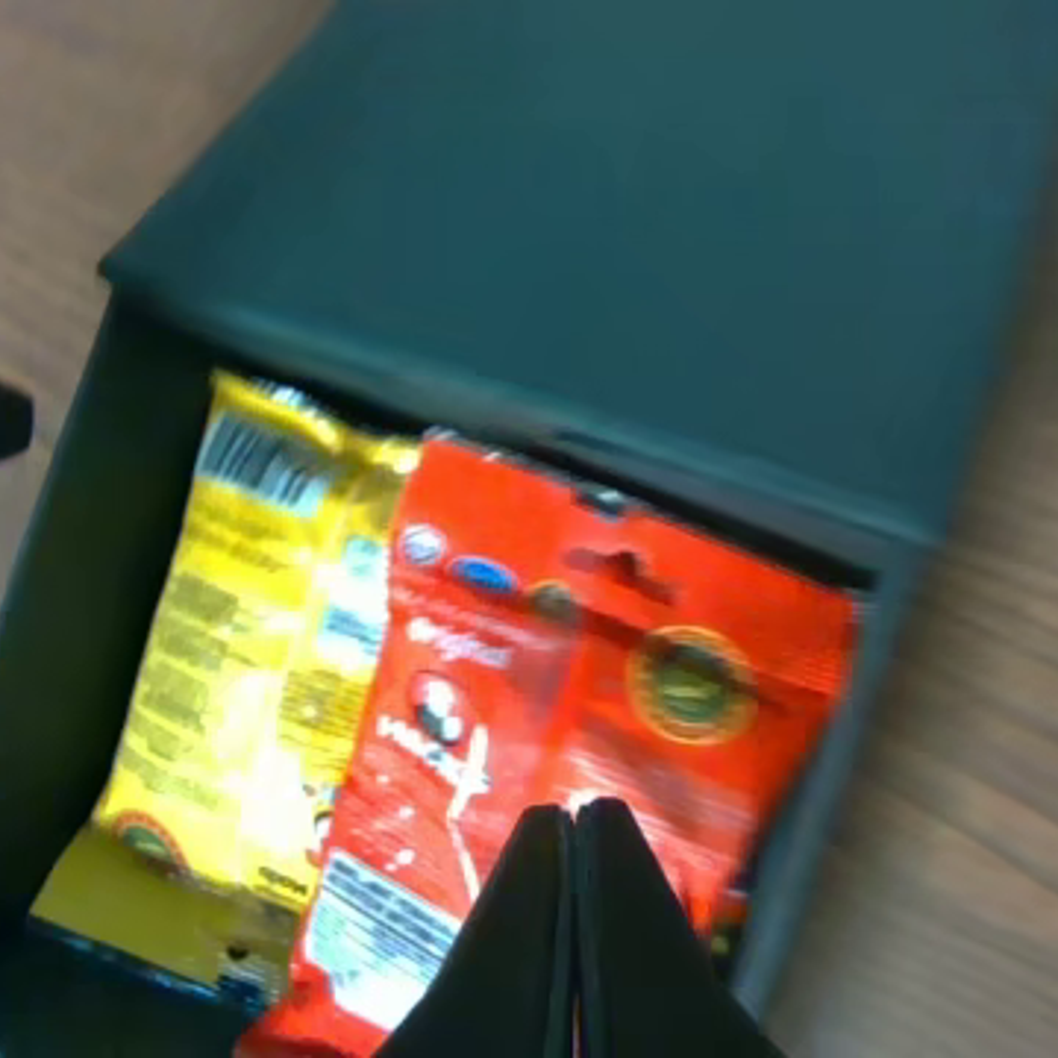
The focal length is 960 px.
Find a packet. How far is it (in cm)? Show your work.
Pixel: (271, 603)
Edge pixels: (196, 880), (323, 415)
Size in the image = sqrt((323 - 196)^2 + (880 - 415)^2) = 482 px
Real size: about 13.2 cm
Depth = focal length * real size / size in the image = 960 * 13.2 / 482 = 26.3 cm
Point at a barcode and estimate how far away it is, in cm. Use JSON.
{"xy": [254, 456], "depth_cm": 25.9}
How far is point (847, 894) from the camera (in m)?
0.25
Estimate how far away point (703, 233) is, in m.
0.22
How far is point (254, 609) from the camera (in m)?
0.25
